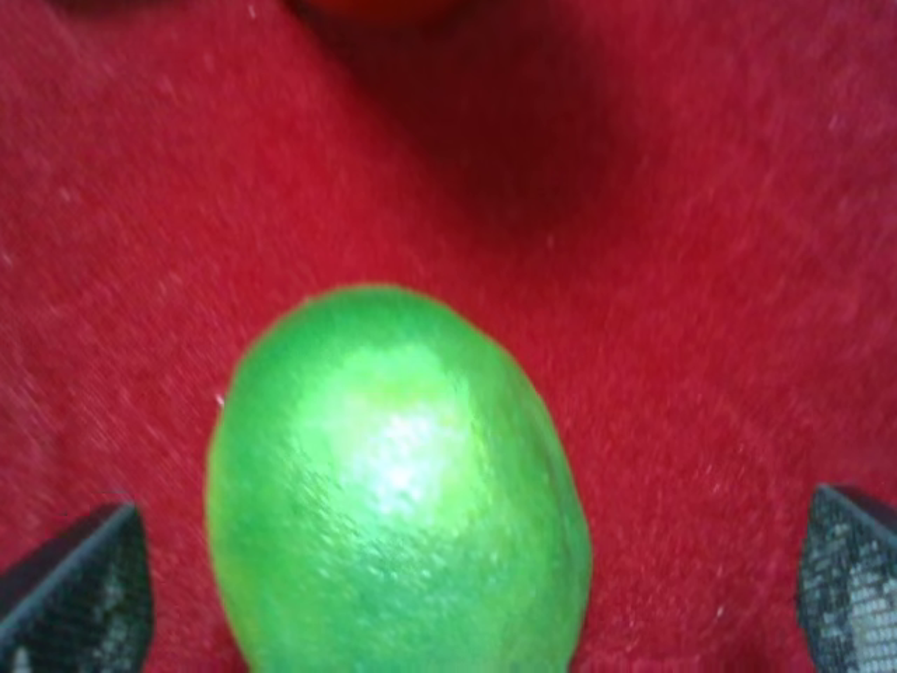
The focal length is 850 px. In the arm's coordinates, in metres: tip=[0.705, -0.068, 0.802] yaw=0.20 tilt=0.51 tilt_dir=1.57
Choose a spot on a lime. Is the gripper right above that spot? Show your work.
Lime: pixel (400, 491)
Spot straight below the gripper: (464, 546)
Error right in the picture ≈ -0.010 m
Error up in the picture ≈ 0.008 m
Picture right, in the arm's axes = (cos(yaw), sin(yaw)) = (cos(0.20), sin(0.20)) = (0.980, 0.199)
Picture up, in the arm's axes = (-sin(yaw), cos(yaw)) = (-0.199, 0.980)
Move = error right × picture right + error up × picture up = -0.010 × (0.980, 0.199) + 0.008 × (-0.199, 0.980) = (-0.011, 0.006) m
New position = tip + move = (0.705, -0.068) + (-0.011, 0.006) = (0.694, -0.062) m
Length of the move = √((-0.011)² + 0.006²) = 0.013 m
Lined up (within 0.02 m)? 0.013 < 0.02, so yes
